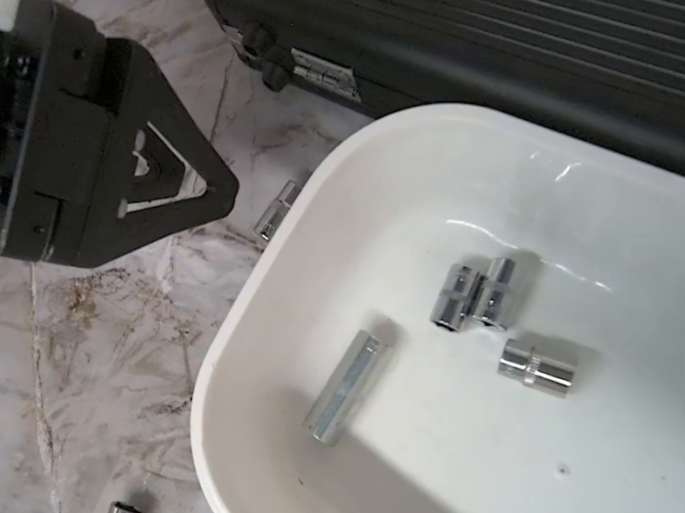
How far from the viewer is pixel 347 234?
0.255 metres

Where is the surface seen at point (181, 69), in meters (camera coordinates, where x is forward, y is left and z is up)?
(0.345, 0.096, 0.100)

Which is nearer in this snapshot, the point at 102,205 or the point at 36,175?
the point at 36,175

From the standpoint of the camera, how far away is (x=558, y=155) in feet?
0.690

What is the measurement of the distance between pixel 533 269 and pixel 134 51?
0.574 ft

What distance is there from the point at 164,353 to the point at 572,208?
0.629 feet

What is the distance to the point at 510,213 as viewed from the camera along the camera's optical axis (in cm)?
25.6

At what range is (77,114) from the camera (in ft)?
0.509

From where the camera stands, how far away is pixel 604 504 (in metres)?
0.230

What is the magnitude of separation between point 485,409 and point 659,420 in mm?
58

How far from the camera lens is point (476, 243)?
27.0 centimetres

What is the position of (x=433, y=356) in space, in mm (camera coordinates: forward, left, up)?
(261, -36, -41)

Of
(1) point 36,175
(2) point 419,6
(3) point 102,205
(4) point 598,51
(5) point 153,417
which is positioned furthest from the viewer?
(5) point 153,417

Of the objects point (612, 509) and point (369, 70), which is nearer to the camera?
point (612, 509)

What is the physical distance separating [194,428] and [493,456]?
0.120m

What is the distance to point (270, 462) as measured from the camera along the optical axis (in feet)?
0.812

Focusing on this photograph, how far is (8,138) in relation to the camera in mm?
156

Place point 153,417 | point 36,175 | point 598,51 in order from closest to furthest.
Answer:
point 36,175 → point 598,51 → point 153,417

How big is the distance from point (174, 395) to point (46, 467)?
0.286 ft

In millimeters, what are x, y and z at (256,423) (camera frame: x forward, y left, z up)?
(243, 37, -67)

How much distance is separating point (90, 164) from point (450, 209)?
15.9cm

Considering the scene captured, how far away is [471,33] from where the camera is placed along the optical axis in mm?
233

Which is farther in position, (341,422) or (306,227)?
(341,422)
